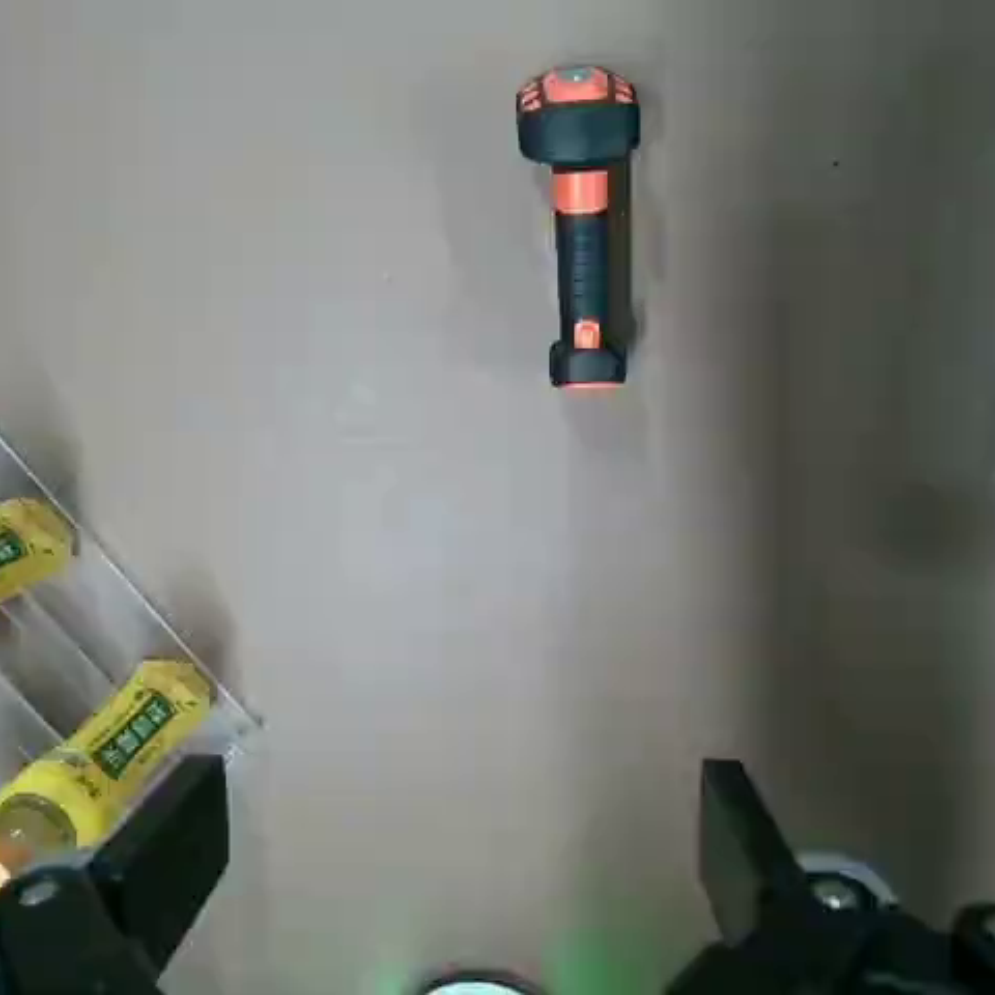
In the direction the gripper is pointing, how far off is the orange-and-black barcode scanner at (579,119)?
32.0 cm
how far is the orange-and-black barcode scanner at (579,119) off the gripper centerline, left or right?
right 4.0 cm
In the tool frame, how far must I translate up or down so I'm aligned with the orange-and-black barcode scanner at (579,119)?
up 22.9 cm
